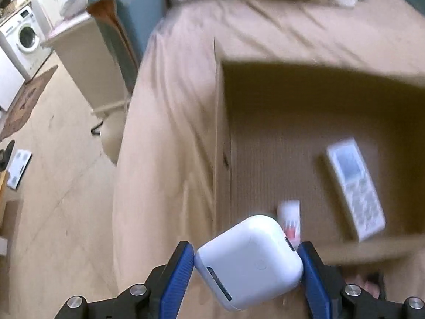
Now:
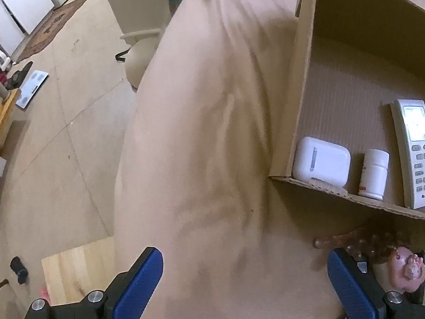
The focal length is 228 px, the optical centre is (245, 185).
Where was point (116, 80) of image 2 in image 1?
[95, 154]
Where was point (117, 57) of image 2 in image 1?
[92, 131]
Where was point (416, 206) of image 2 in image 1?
[361, 238]
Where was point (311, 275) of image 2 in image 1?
[273, 314]
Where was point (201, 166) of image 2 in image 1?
[172, 247]
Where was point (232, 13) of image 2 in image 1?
[176, 95]
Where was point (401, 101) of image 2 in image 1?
[331, 148]
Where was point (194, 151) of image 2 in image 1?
[165, 235]
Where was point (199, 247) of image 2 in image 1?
[182, 307]
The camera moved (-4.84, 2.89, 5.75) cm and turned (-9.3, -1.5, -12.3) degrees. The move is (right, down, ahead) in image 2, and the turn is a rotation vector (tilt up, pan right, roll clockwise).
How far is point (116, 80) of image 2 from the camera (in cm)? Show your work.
In image 1: (95, 154)
Lens distortion: too large to triangulate
Estimated depth ≈ 79.0 cm
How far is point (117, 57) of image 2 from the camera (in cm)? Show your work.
In image 1: (92, 131)
Lens distortion: too large to triangulate
Estimated depth ≈ 81.7 cm
